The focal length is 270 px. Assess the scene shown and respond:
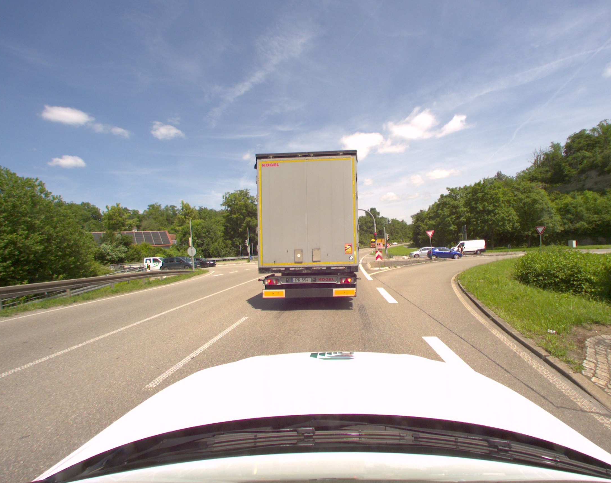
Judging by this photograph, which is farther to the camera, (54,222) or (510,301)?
(54,222)

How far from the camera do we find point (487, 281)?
905 cm

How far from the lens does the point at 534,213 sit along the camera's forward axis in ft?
144

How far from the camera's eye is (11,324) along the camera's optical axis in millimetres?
6966

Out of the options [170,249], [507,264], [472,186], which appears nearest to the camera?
[507,264]

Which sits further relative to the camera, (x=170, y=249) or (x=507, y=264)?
(x=170, y=249)

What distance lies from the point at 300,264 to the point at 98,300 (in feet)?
25.9

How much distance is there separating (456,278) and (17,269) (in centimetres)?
2236

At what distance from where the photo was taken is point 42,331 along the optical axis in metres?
6.08

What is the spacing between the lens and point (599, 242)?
4865 centimetres

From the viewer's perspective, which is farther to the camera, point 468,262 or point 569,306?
point 468,262

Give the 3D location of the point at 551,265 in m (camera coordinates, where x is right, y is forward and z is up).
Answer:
(8.09, 8.19, -0.79)

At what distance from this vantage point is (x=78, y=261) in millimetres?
18667

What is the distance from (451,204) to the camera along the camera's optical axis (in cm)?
4810

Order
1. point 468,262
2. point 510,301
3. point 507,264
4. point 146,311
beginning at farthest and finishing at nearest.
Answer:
point 468,262
point 507,264
point 146,311
point 510,301

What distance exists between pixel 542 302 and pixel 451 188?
51.6 metres

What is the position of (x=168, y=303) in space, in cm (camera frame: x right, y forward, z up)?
(-428, 898, -195)

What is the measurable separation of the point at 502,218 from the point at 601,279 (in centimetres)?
4520

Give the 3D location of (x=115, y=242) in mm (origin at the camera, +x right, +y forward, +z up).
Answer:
(-33679, 51905, -173)

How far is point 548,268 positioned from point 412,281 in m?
4.99

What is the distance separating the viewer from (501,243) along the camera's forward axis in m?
63.1

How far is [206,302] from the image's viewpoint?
8737 millimetres

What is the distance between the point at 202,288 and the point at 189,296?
2416 millimetres
